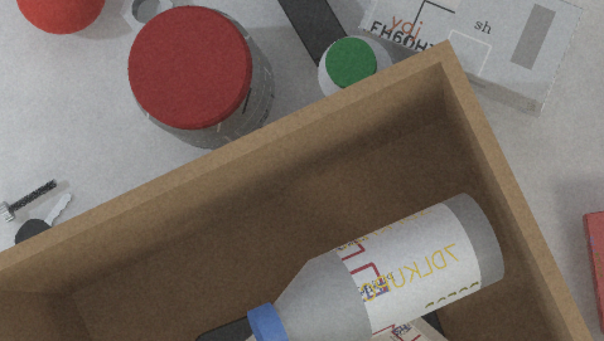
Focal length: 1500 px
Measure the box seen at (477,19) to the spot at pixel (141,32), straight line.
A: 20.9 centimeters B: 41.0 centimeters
A: 20.9 centimeters
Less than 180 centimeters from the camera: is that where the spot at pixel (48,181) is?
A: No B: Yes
B: Yes
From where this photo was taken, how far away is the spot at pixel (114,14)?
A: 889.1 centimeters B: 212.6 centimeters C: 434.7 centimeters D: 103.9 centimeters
D: 103.9 centimeters
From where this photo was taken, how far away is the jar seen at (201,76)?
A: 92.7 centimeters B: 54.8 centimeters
A: 92.7 centimeters
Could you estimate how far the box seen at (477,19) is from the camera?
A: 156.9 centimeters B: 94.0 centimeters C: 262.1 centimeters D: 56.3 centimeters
B: 94.0 centimeters
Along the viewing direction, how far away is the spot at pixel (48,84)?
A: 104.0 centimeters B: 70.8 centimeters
A: 104.0 centimeters
